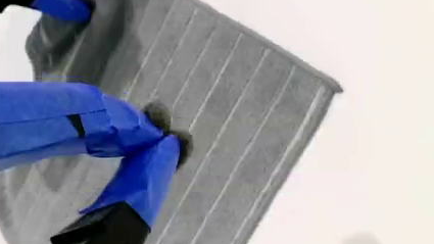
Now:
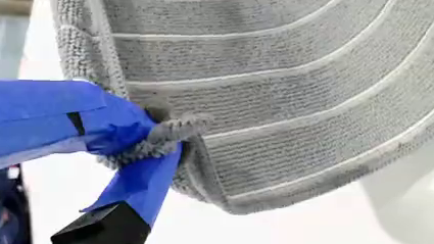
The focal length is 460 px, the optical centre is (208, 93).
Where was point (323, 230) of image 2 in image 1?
out of view
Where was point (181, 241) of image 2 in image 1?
out of view
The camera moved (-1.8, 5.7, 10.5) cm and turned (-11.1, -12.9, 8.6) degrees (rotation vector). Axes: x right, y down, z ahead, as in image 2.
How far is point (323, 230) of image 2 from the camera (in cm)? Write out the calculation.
Same point in image 1: out of view, so can't triangulate
Estimated depth ≈ 24.6 cm
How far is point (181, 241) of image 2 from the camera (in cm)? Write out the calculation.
Same point in image 1: out of view, so can't triangulate
Estimated depth ≈ 35.4 cm
